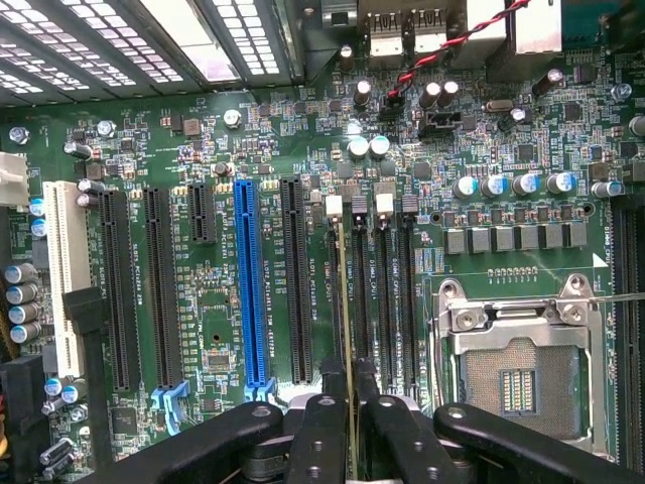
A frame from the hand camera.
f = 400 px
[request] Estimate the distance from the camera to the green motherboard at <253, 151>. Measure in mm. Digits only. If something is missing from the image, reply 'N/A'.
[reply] 180
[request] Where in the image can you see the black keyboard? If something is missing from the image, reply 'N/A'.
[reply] N/A
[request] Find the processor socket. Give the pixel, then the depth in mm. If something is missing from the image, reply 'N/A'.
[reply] <514, 374>, 175 mm
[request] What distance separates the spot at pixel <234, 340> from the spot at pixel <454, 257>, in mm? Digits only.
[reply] 107
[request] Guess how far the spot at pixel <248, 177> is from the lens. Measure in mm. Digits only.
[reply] 180
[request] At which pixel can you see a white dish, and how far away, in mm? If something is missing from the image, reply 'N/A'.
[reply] N/A
